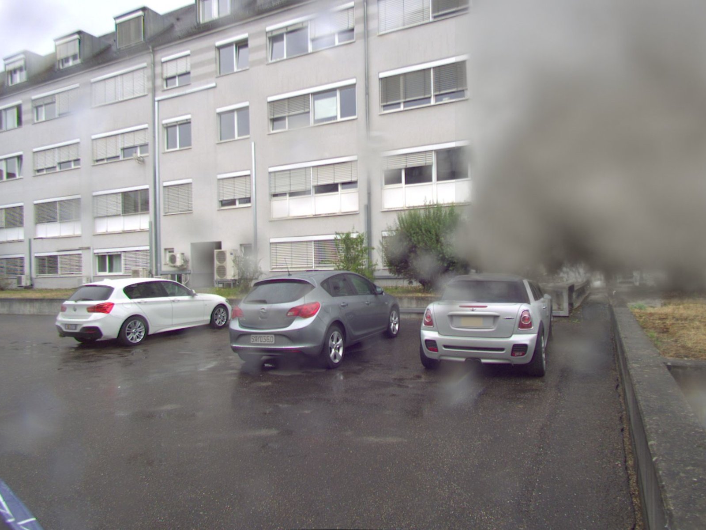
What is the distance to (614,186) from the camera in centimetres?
1428

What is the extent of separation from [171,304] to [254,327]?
4667mm

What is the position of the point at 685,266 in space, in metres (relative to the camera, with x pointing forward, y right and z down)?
(13.55, 9.97, 0.05)

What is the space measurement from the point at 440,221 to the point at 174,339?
7.31m

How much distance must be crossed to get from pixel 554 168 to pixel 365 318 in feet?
34.4

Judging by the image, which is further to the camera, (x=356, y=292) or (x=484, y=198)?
(x=484, y=198)

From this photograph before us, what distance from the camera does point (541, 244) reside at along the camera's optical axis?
15.3 m

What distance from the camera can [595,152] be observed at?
1452 centimetres

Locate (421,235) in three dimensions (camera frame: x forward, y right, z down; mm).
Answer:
(11828, 1808, -769)

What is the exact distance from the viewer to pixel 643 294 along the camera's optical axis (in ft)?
28.1

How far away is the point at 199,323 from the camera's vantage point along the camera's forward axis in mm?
11101

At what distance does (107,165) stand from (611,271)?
2394 centimetres

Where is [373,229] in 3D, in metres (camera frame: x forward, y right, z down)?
(17.42, 0.80, -1.35)

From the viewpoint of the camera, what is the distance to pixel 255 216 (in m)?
19.5

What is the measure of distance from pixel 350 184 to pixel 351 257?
270 inches

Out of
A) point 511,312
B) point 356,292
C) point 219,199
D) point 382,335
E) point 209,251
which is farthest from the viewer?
point 209,251

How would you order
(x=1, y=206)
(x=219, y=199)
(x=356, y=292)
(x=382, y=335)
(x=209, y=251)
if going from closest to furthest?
1. (x=356, y=292)
2. (x=382, y=335)
3. (x=219, y=199)
4. (x=209, y=251)
5. (x=1, y=206)

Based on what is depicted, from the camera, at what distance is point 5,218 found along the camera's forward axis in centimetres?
2721

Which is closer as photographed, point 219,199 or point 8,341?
point 8,341

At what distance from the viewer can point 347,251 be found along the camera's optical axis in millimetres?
15634

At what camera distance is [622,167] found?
14.2 m

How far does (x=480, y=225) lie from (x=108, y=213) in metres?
20.5

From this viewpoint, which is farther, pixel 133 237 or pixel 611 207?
pixel 133 237
